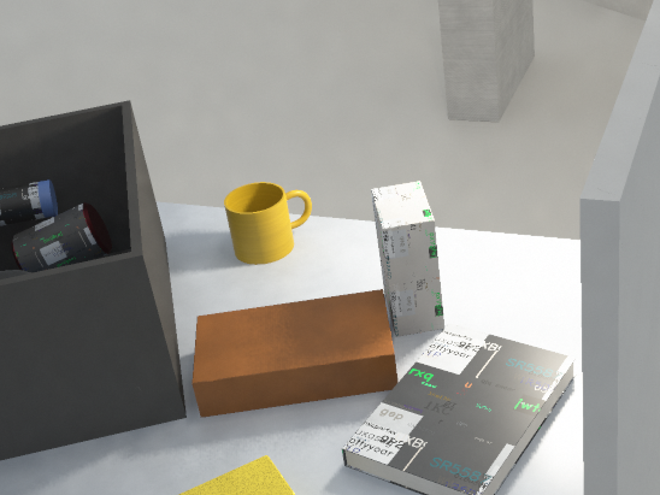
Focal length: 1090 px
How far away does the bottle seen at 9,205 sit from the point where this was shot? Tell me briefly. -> Measured from the camera, the bottle seen at 9,205 is 1.4 m away.
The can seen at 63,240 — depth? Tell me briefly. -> The can seen at 63,240 is at a depth of 1.4 m.
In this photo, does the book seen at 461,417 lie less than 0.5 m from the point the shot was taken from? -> no
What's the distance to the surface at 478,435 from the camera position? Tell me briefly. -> In camera coordinates, the surface at 478,435 has a depth of 1.1 m.
